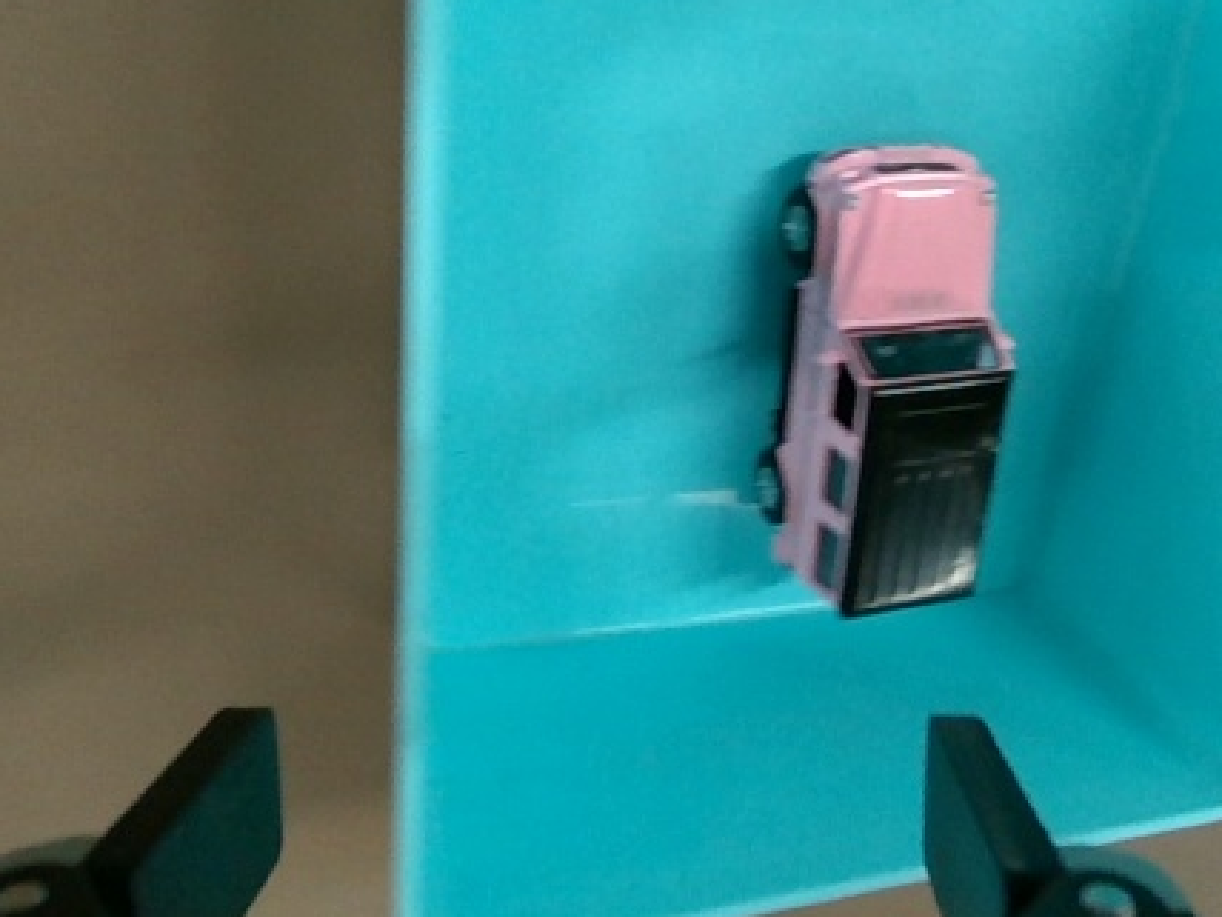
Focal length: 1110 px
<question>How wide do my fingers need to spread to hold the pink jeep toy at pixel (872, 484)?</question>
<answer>approx. 5.7 centimeters</answer>
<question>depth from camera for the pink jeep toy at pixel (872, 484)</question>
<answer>approx. 28.1 centimeters</answer>
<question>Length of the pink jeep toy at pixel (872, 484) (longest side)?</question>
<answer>approx. 12.3 centimeters</answer>
